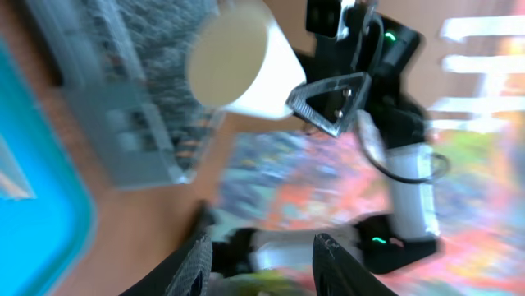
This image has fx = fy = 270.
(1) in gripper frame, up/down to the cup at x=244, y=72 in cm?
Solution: Up by 3.8 cm.
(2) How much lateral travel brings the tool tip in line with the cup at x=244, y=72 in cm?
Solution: Left by 1.2 cm.
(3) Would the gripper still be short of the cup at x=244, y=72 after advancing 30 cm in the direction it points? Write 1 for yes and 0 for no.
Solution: 0
